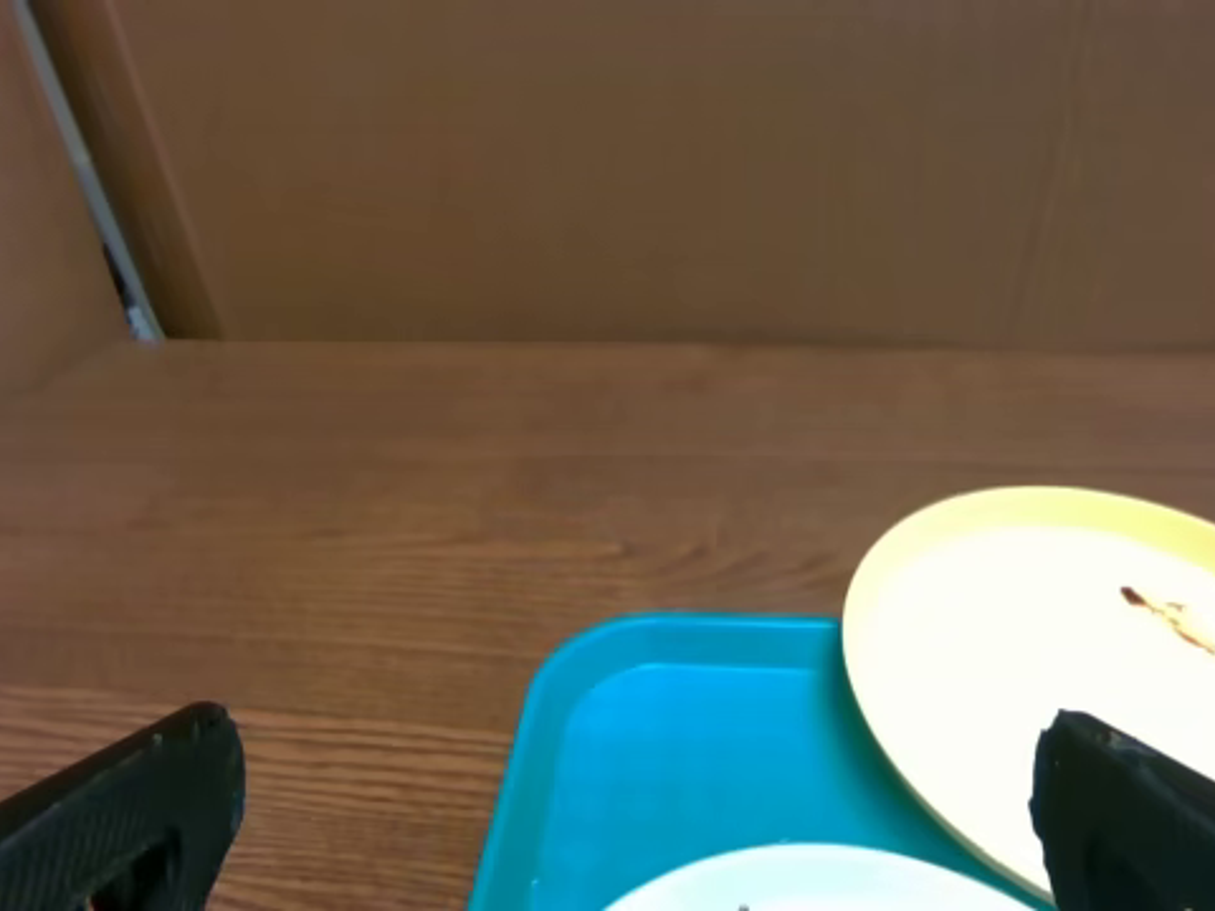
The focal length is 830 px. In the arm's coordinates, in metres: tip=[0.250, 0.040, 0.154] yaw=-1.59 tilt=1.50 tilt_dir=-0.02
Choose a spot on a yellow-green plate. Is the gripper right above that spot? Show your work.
Yellow-green plate: at (1130, 671)
Where the gripper would land: below the picture
Gap right in the picture ≈ 0.175 m
Gap up in the picture ≈ 0.152 m
Picture right, in the arm's axes = (cos(yaw), sin(yaw)) = (cos(-1.59), sin(-1.59)) = (-0.019, -1.000)
Picture up, in the arm's axes = (-sin(yaw), cos(yaw)) = (1.000, -0.019)
Move = gap right × picture right + gap up × picture up = 0.175 × (-0.019, -1.000) + 0.152 × (1.000, -0.019) = (0.149, -0.178) m
Goal = tip + move = (0.250, 0.040) + (0.149, -0.178) = (0.399, -0.138) m
Length of the move = √(0.149² + (-0.178)²) = 0.232 m
Lined up (within 0.02 m)? 0.232 ≥ 0.02, so no
